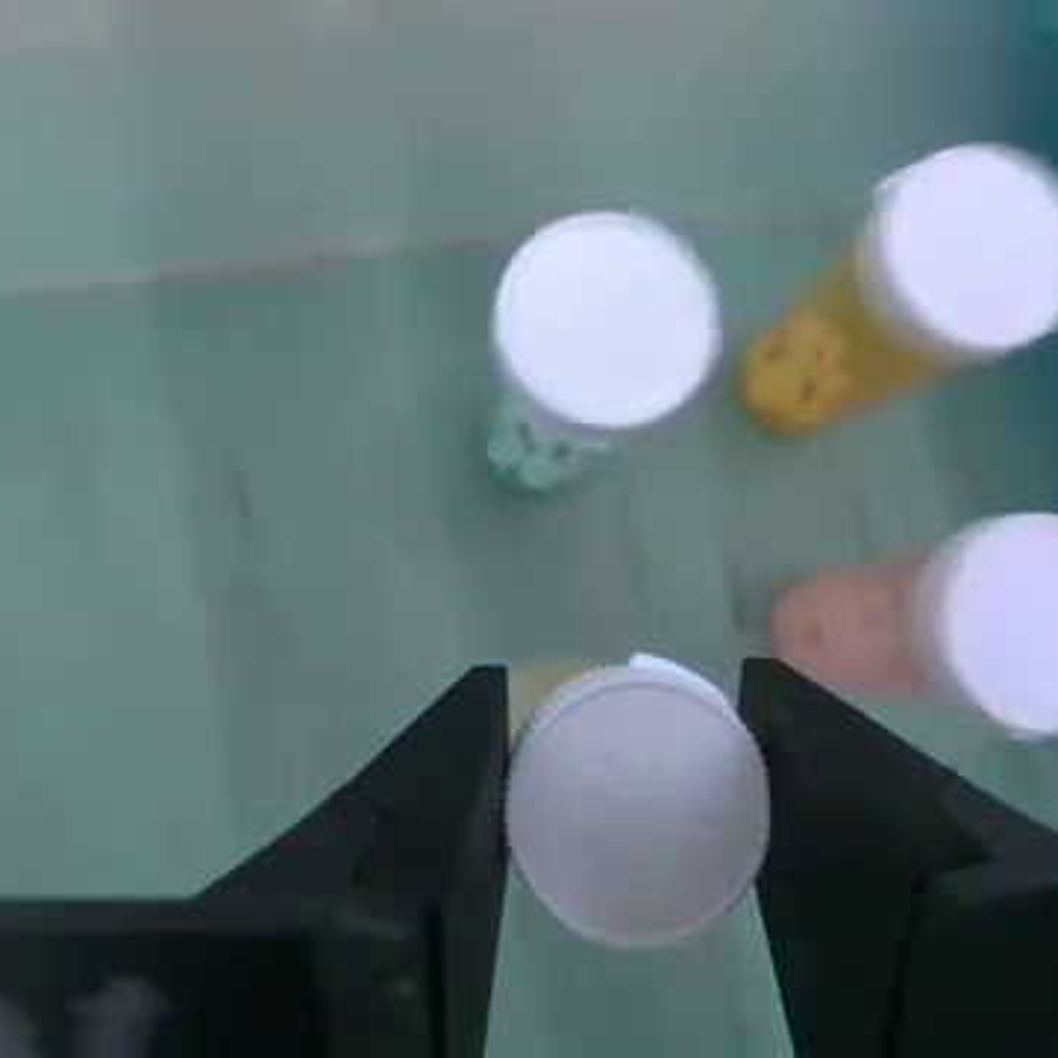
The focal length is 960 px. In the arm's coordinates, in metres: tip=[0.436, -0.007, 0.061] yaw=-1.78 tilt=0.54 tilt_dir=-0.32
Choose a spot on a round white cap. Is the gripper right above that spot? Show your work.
Round white cap: at (636, 777)
Where the gripper would land: (583, 695)
Error right in the image ≈ 0.000 m
Error up in the image ≈ -0.007 m
Image right, in the arm's axes = (cos(yaw), sin(yaw)) = (cos(-1.78), sin(-1.78)) = (-0.208, -0.978)
Image up, in the arm's axes = (-sin(yaw), cos(yaw)) = (0.978, -0.208)
Move = error right × image right + error up × image up = 0.000 × (-0.208, -0.978) + (-0.007) × (0.978, -0.208) = (-0.007, 0.001) m
Target = tip + move = (0.436, -0.007) + (-0.007, 0.001) = (0.429, -0.006) m
Distance to move = √((-0.007)² + 0.001²) = 0.007 m
Lined up (within 0.02 m)? 0.007 < 0.02, so yes
